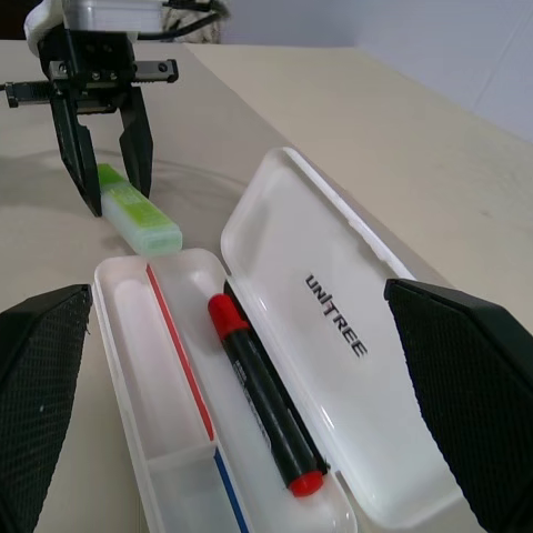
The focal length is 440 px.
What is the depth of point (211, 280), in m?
0.302
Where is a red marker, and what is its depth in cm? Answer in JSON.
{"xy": [290, 449], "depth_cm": 20.5}
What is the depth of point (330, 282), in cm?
22.8
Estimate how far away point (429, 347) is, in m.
0.083
